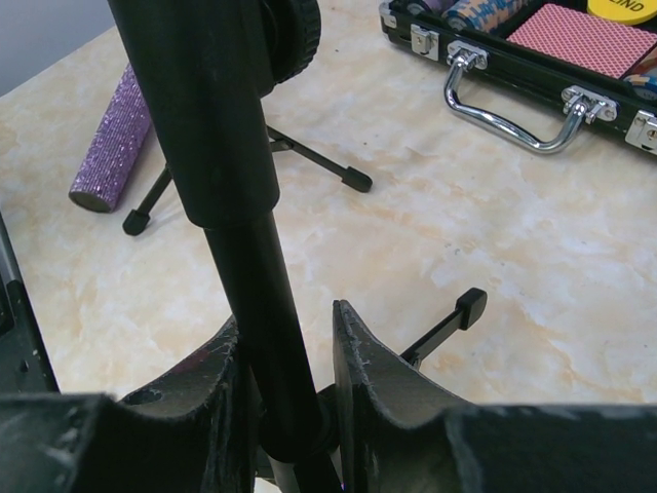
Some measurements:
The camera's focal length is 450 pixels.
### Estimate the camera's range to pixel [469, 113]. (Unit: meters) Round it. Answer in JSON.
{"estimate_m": 0.34}

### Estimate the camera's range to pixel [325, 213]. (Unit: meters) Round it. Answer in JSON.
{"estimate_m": 0.33}

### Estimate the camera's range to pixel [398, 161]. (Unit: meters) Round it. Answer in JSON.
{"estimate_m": 0.34}

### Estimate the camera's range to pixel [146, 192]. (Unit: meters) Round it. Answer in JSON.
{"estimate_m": 0.38}

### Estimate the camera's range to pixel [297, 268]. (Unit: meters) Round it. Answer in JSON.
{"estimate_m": 0.31}

